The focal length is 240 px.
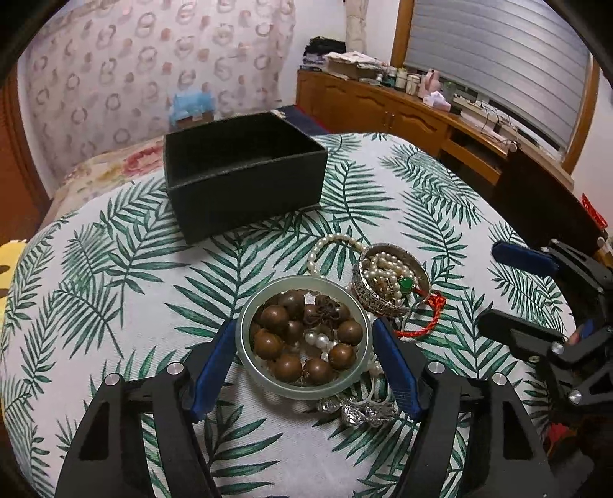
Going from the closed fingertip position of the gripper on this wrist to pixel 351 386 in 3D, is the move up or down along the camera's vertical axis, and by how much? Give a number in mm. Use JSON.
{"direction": "down", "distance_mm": 38}

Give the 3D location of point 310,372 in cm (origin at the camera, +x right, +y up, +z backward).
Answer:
(0.2, -5.0, -9.7)

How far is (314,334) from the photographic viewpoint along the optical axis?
116mm

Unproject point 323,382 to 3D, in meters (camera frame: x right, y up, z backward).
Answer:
(0.008, -0.056, -0.098)

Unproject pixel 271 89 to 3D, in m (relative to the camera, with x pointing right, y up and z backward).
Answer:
(-0.308, 1.512, -1.659)

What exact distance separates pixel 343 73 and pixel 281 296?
1859 millimetres

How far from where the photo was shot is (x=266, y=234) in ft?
0.619

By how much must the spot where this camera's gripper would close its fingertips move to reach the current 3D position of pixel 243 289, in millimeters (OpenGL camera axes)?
(-43, 16, -25)

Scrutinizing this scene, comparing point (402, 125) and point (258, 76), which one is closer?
point (402, 125)

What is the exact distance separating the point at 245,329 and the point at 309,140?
16.5cm

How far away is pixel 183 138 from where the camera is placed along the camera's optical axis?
0.203m

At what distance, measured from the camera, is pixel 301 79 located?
1.684 metres

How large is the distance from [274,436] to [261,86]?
222.0 cm

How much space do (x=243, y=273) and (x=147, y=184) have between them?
0.605ft

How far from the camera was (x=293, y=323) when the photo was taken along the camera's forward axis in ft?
0.379

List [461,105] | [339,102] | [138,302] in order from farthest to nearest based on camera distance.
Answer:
[339,102] → [461,105] → [138,302]

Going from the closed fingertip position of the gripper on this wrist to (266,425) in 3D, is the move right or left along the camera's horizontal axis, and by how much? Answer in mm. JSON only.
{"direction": "left", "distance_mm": 22}

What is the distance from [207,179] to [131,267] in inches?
3.93

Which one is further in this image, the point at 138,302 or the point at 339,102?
the point at 339,102

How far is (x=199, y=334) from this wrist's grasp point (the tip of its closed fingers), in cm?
6.7

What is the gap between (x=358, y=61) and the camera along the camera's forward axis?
1.144m

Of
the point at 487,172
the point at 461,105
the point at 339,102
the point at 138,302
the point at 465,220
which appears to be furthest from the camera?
the point at 339,102

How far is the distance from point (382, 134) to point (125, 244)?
0.418 meters

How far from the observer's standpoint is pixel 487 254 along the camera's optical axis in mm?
202

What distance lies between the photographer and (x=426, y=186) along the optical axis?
0.881ft

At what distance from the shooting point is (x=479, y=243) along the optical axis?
212mm

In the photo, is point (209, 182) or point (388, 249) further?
point (388, 249)
